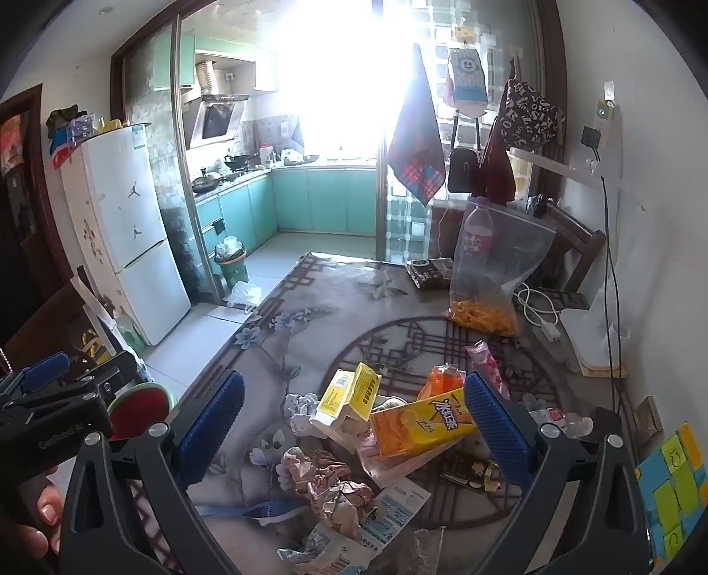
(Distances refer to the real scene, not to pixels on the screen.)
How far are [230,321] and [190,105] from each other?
2.02 m

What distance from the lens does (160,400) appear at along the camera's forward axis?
524mm

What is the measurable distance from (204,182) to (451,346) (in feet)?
7.21

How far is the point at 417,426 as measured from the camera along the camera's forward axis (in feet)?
0.92

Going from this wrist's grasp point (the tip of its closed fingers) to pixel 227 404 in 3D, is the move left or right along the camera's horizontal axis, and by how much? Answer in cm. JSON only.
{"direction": "left", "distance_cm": 5.2}

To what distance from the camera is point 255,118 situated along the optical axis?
279.7 centimetres

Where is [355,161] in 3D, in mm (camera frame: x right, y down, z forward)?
(5, -1395, 2535)

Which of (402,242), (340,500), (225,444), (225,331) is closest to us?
(340,500)

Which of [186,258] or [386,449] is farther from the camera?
[186,258]

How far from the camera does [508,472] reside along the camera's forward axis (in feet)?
0.22

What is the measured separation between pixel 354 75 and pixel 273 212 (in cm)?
184.3

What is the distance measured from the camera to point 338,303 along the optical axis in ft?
2.08

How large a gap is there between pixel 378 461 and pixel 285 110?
3581 millimetres

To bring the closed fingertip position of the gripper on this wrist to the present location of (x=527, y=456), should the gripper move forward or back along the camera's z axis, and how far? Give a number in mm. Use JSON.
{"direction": "back", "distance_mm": 70}

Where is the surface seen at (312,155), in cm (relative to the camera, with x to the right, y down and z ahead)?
(-47.1, -158.3, 270.8)

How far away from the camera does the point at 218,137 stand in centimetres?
222.0

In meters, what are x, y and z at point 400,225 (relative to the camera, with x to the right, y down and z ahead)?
(0.218, -0.343, 1.244)

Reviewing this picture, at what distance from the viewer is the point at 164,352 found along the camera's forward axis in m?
1.48

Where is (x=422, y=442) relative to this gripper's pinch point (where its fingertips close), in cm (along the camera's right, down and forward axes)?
(7.5, 12.4, 13.6)

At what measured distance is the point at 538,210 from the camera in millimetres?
862

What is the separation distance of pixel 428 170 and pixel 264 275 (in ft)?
5.50

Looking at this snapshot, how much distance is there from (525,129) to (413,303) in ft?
2.39

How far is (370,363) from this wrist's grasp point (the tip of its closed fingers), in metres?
0.36

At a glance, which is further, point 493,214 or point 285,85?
point 285,85

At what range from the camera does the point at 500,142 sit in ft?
2.57

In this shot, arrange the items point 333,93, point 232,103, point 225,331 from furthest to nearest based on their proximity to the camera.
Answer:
point 333,93 → point 232,103 → point 225,331

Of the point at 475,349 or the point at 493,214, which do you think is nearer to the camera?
the point at 475,349
